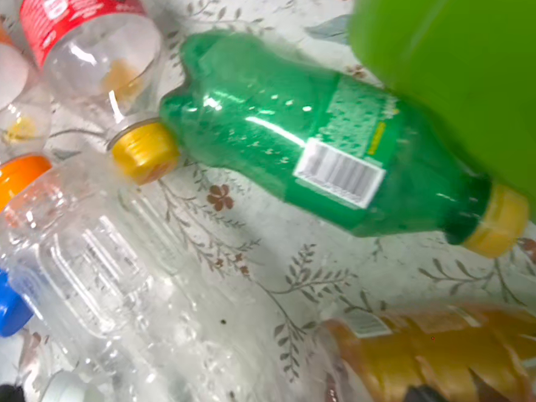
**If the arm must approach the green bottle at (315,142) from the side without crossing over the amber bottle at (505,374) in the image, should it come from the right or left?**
left

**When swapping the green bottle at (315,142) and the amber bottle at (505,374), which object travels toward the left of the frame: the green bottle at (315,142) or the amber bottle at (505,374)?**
the amber bottle

